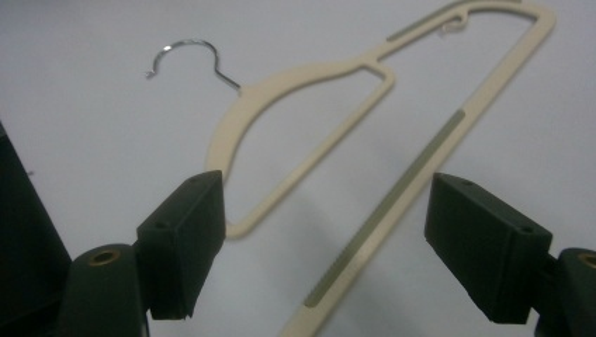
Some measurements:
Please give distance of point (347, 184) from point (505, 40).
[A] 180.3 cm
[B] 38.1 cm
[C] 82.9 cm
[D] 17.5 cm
[D] 17.5 cm

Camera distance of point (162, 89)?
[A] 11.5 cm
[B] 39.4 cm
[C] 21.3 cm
[C] 21.3 cm

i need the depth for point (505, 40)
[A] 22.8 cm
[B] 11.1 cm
[A] 22.8 cm

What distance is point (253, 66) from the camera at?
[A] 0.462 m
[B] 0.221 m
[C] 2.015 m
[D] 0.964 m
[B] 0.221 m

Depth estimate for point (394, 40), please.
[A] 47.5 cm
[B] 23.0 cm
[B] 23.0 cm

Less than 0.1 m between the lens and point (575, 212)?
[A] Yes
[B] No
[B] No

